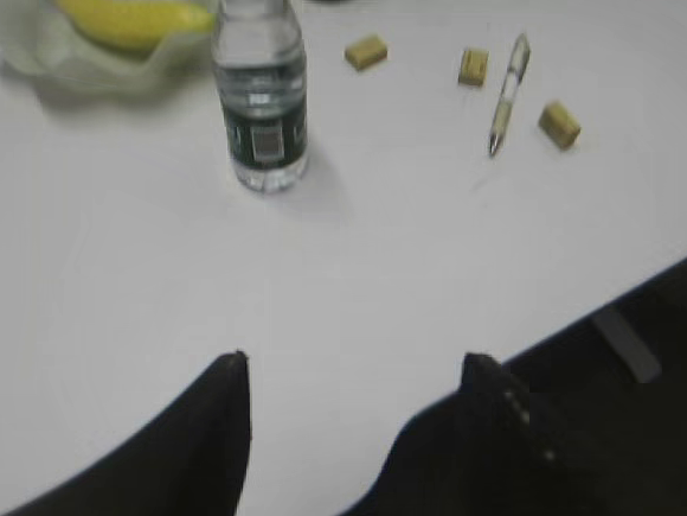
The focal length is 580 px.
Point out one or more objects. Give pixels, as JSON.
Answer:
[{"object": "water bottle", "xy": [263, 88]}]

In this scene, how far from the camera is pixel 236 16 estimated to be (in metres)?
0.307

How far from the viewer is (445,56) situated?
51.3 centimetres

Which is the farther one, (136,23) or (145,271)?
(136,23)

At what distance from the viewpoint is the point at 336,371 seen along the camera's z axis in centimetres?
36.1

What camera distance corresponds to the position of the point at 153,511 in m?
0.068

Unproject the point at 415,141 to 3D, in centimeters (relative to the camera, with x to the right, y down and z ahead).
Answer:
(5.7, -9.2, 46.1)

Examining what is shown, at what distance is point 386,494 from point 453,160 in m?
0.248

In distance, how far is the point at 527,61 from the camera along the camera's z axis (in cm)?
51.3

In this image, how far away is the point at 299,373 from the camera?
0.359 meters

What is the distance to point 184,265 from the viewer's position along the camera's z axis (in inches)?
15.56

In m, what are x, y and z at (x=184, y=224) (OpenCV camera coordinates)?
(-0.113, -0.024, 0.412)

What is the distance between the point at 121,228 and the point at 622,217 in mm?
360

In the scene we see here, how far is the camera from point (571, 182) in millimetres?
445

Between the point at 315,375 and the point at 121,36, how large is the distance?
0.312 m

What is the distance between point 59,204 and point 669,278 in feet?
1.420

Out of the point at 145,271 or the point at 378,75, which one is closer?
the point at 145,271

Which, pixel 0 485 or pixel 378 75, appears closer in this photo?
pixel 0 485
